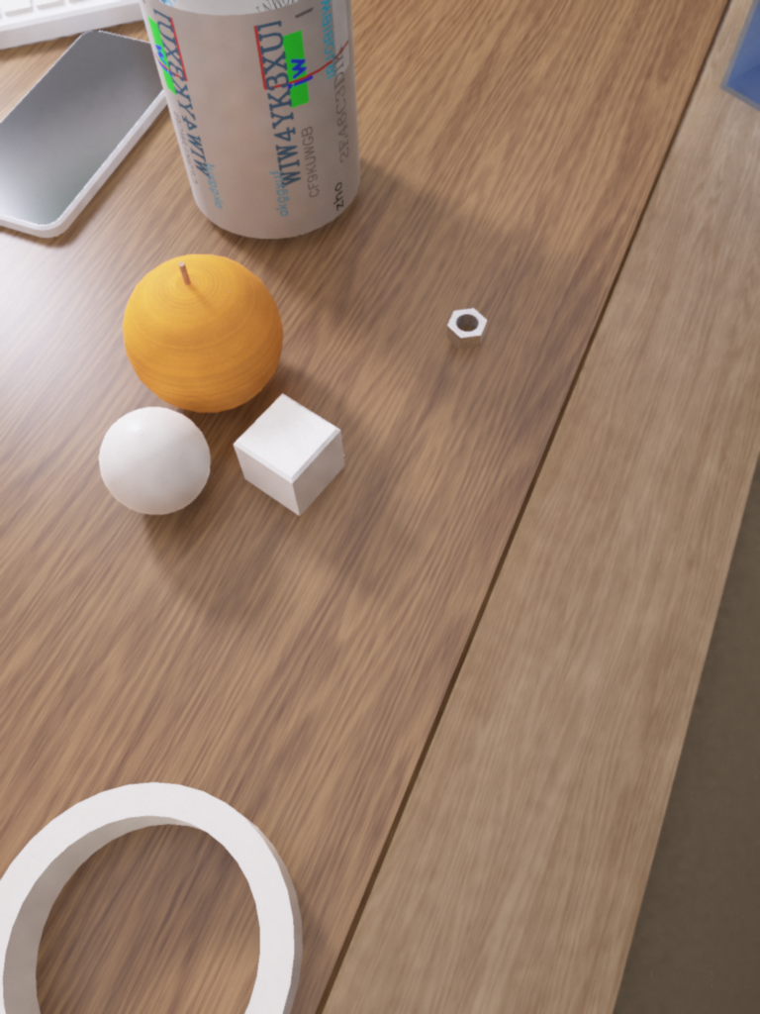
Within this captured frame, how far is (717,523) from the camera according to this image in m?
1.038

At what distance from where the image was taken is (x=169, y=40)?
317mm

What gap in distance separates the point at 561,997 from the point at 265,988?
700 mm

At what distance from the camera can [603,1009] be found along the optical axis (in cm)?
79.0

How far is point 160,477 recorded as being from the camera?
0.299 m

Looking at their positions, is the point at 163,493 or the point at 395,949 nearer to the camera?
the point at 163,493

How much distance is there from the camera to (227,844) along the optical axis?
9.78 inches

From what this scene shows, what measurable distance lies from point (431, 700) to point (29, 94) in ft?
1.333

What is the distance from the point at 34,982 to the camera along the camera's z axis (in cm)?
25.1

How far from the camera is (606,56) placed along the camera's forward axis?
468 mm

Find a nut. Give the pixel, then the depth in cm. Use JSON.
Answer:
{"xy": [468, 321], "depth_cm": 37.1}

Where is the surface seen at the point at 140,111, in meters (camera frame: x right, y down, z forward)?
(-0.133, -0.220, 0.440)

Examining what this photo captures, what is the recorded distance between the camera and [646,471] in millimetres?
1077

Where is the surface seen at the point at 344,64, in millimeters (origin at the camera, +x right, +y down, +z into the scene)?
(-15, -192, 344)

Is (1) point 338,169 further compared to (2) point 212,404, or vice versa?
(1) point 338,169

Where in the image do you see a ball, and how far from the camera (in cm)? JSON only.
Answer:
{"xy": [154, 460], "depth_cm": 29.7}

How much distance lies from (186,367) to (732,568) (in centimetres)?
86.0

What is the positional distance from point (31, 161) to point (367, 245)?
0.188 meters

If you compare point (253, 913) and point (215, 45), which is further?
point (215, 45)
